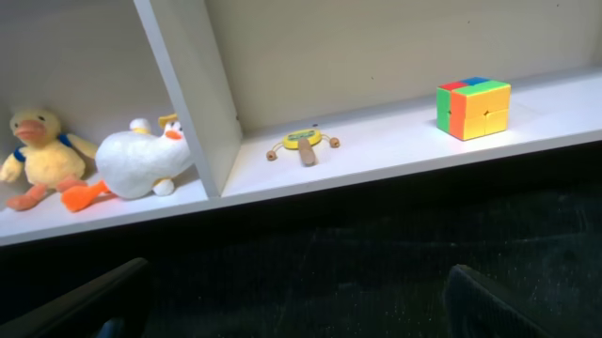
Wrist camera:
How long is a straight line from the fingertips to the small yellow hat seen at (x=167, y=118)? around 11.8 in
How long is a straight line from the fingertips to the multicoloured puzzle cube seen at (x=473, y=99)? around 11.3 in
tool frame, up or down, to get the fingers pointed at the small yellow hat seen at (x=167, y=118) down
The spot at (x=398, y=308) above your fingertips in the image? no
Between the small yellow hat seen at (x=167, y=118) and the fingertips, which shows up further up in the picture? the small yellow hat seen at (x=167, y=118)
